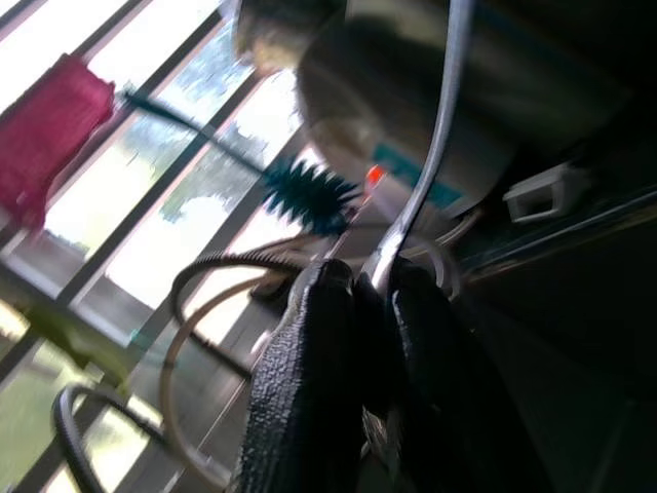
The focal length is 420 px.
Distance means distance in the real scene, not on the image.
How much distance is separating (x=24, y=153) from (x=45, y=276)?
6.74 inches

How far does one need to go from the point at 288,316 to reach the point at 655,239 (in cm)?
24.8

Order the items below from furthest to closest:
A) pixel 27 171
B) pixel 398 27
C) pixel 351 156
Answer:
pixel 27 171 > pixel 351 156 > pixel 398 27

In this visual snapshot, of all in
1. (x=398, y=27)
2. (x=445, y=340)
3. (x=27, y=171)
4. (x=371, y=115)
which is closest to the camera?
(x=445, y=340)

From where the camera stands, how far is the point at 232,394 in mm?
430

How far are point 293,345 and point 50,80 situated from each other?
696mm

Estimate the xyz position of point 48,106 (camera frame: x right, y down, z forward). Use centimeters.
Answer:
(-39.0, -19.4, 57.3)

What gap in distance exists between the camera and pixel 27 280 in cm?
50.8

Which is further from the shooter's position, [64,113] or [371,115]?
[64,113]

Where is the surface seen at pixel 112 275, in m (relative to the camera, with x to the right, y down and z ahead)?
(-0.288, 0.039, 0.548)

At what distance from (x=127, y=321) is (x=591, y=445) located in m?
0.528

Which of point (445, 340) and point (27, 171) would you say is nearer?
point (445, 340)

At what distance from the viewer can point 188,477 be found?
1.284 ft

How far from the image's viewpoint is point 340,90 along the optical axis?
0.410 meters

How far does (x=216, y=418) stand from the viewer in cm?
42.2

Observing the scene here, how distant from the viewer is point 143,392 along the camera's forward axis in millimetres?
434

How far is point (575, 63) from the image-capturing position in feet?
0.985

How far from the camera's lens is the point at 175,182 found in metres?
0.602

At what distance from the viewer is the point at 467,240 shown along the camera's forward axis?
1.453 ft

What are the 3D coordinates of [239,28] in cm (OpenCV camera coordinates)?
(-9.9, -23.9, 45.3)

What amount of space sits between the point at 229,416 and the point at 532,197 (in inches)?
13.86

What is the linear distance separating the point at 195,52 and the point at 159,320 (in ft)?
1.395

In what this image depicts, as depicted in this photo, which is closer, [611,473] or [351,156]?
[611,473]
